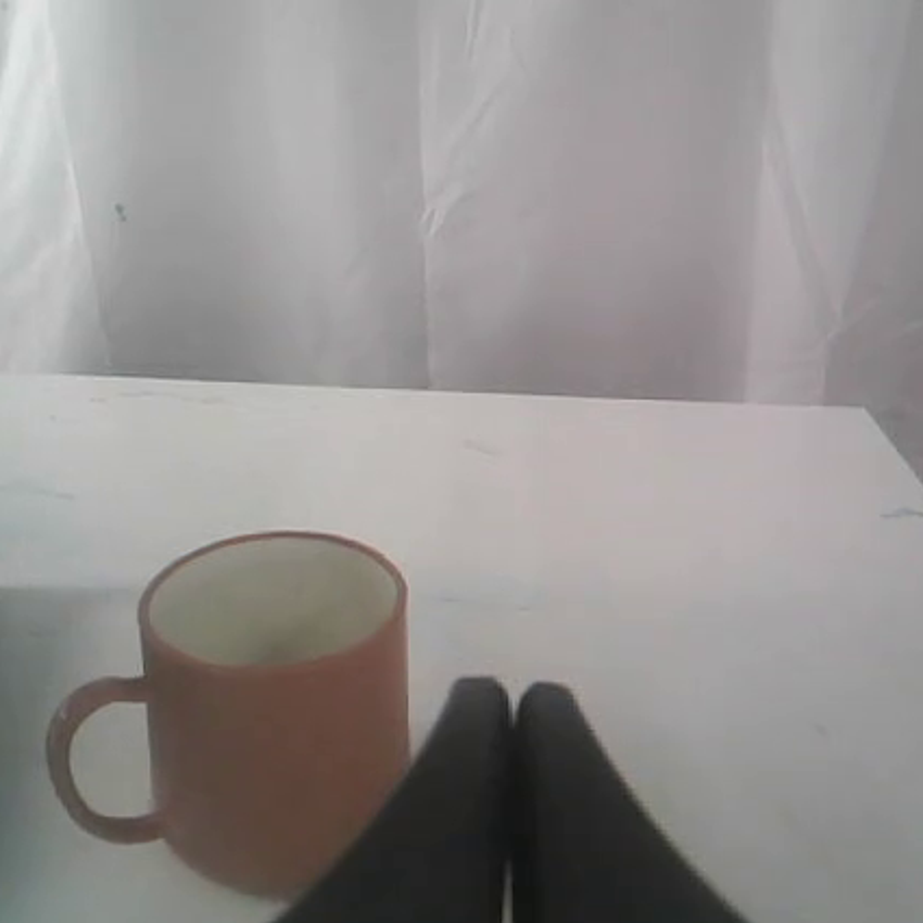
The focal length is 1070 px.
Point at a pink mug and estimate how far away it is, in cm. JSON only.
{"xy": [272, 704], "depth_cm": 30.7}
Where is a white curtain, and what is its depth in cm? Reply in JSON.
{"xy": [474, 196], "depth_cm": 76.7}
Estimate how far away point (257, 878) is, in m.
0.337
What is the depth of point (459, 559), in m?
0.538
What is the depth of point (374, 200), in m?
0.770
